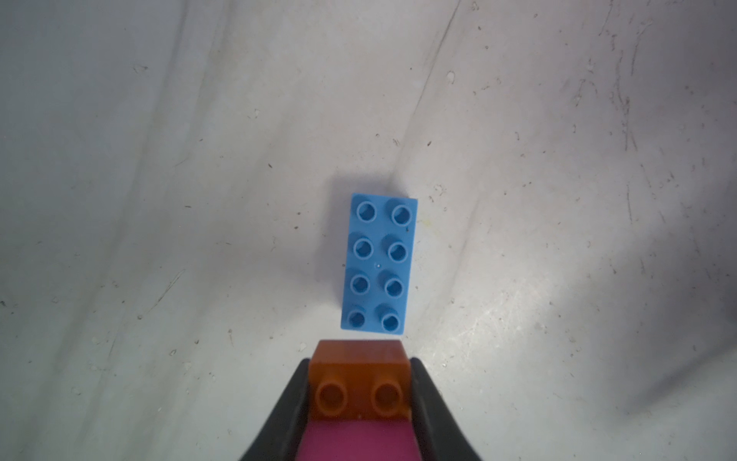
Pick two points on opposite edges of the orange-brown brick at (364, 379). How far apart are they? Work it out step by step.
True span ≈ 3.1 cm
Opposite edges: (308, 379), (410, 379)
Span in the image = 410 - 308 = 102 px
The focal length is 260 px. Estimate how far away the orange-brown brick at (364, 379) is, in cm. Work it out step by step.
Depth = focal length · true span / span in the image = 260 · 3.1 / 102 = 7.9 cm
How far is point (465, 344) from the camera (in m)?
0.148
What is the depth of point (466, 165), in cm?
13.8
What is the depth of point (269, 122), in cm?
13.7
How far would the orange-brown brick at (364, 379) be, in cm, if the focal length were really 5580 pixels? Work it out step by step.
Depth = focal length · true span / span in the image = 5580 · 3.1 / 102 = 169.6 cm
